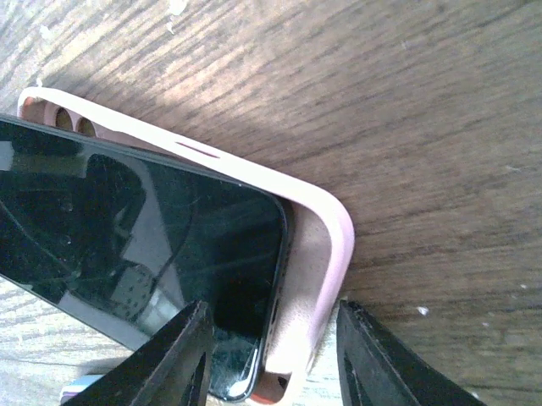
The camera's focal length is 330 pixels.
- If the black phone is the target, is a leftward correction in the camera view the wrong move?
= no
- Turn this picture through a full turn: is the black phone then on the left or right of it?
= left
